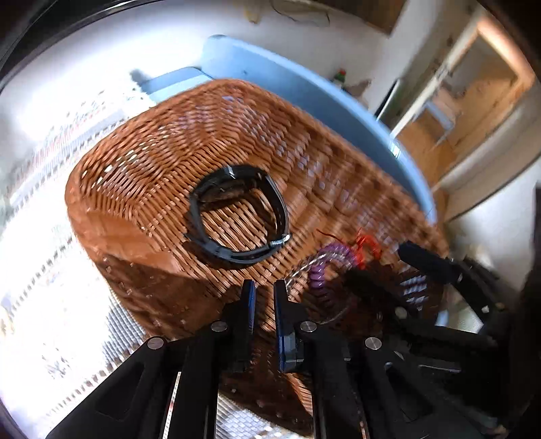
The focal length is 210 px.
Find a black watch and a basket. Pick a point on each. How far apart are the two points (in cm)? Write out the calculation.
Black watch: pixel (226, 183), depth ≈ 12.6 cm
Basket: pixel (128, 191), depth ≈ 14.4 cm
Gap in the image plane ≈ 9.0 cm
Depth gap = 14.4 - 12.6 = 1.8 cm
Straight-line distance = sqrt(gap in the image plane^2 + depth gap^2) = sqrt(9.0^2 + 1.8^2) = 9.2 cm
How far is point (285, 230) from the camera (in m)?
0.14
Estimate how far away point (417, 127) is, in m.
2.00
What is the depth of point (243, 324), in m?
0.08
